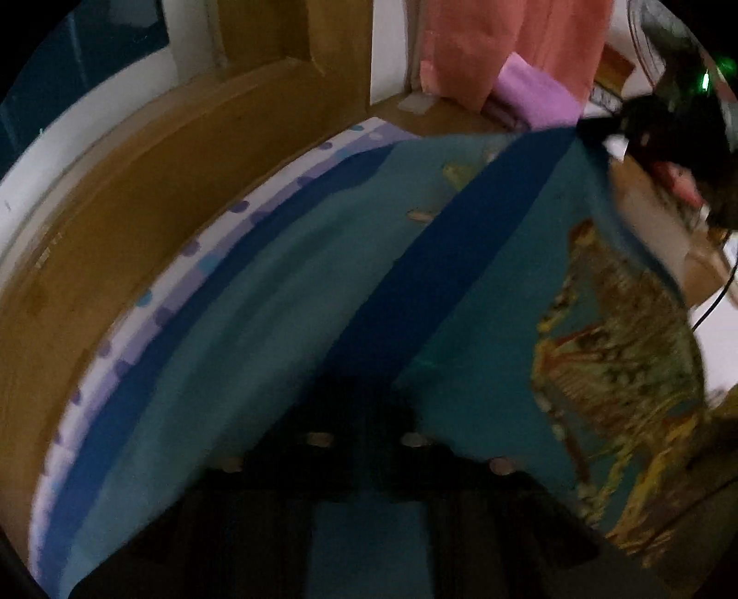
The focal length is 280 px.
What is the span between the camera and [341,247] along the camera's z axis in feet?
0.49

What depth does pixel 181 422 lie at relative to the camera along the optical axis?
10.3 centimetres

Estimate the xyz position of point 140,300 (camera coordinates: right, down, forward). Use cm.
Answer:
(-13.9, -0.8, 13.2)

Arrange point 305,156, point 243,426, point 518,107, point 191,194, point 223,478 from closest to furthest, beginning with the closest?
point 223,478 → point 243,426 → point 191,194 → point 305,156 → point 518,107

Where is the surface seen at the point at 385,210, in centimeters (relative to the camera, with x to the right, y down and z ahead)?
(1.1, -6.1, 16.1)

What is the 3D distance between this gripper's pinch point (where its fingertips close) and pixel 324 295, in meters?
0.05

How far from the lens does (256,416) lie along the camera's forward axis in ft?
0.35

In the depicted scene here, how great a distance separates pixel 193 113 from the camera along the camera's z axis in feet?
0.36

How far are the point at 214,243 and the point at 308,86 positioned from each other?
143 millimetres

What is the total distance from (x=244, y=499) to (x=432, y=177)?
0.20 metres

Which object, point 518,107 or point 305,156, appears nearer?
point 305,156

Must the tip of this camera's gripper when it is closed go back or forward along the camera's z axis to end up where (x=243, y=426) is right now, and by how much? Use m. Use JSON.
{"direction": "back", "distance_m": 0.026}

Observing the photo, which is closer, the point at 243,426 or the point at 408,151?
the point at 243,426

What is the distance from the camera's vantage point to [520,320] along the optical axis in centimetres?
13.0

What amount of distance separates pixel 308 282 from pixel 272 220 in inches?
2.09

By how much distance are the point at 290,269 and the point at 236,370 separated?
57mm

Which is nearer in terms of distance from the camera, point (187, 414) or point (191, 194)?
point (187, 414)

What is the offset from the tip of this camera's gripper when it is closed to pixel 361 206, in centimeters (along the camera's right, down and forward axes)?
(-0.4, -9.9, 3.2)

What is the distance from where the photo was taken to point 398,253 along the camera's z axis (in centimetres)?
14.7

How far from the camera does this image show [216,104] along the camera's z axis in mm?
119

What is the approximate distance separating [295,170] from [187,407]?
6.63 inches

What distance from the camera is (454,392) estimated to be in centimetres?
11.6

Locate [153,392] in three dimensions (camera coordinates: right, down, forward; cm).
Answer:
(-10.8, 4.1, 10.8)

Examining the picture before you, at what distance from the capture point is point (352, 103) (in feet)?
0.70

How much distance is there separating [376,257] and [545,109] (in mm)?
351

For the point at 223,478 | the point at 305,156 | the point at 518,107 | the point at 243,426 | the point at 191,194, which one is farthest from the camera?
the point at 518,107

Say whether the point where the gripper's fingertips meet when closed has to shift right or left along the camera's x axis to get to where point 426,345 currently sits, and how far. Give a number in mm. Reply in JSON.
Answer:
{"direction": "right", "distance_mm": 27}
